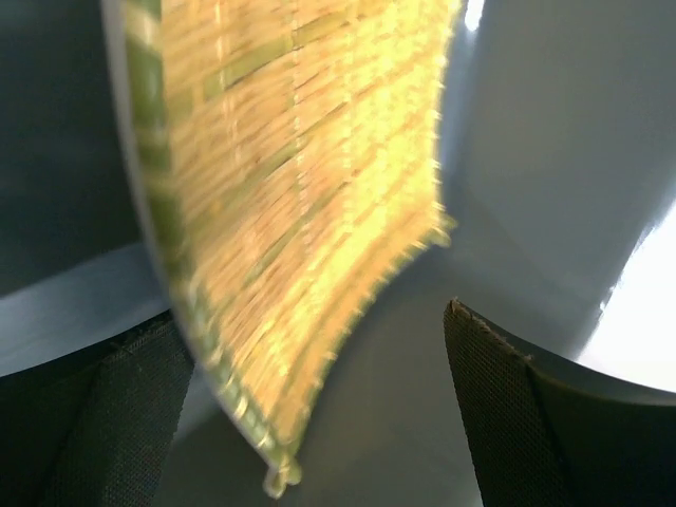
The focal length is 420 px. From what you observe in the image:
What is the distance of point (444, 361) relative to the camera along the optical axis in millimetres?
268

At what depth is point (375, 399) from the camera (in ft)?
0.799

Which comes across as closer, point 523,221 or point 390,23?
point 390,23

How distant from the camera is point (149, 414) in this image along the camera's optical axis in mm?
105

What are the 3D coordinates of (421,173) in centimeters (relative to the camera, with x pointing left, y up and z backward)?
(-5.5, 5.5, -27.1)

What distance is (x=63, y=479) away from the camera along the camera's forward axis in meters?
0.073

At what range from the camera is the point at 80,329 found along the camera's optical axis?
0.153 meters

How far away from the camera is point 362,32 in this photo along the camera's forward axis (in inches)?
6.87

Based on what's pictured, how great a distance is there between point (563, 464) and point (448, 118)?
0.240 metres

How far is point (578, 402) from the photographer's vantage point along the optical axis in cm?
6.4

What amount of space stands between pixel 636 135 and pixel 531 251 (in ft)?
0.321

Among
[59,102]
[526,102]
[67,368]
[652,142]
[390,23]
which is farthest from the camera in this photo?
[526,102]

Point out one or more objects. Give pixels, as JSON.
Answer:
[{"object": "mat", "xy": [285, 190]}]

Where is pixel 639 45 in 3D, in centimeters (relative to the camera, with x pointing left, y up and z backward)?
(-15.5, 10.9, -21.1)

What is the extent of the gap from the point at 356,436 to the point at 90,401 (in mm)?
172

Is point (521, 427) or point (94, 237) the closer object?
point (521, 427)

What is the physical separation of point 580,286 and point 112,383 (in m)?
0.295

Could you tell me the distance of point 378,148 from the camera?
224 mm
